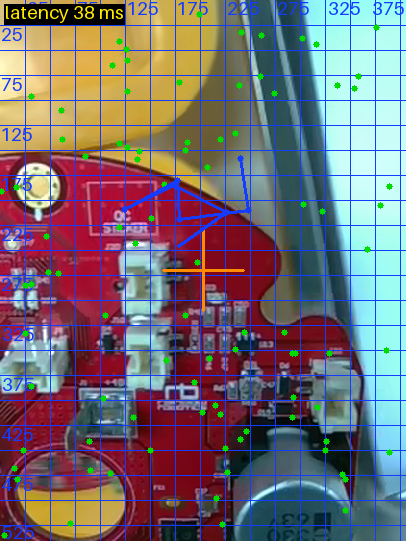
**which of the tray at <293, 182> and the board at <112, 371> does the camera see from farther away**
The tray.

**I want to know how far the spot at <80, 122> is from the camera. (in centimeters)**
15.1 cm.

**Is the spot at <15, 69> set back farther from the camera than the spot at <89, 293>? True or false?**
True.

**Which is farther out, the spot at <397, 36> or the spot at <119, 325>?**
The spot at <397, 36>.

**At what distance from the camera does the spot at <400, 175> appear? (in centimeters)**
22.7 cm.

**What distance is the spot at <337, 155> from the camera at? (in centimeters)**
22.3 cm.

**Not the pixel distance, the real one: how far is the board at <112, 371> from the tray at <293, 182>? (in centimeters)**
12.1 cm.

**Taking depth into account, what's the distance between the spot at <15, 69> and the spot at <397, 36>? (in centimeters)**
13.5 cm.

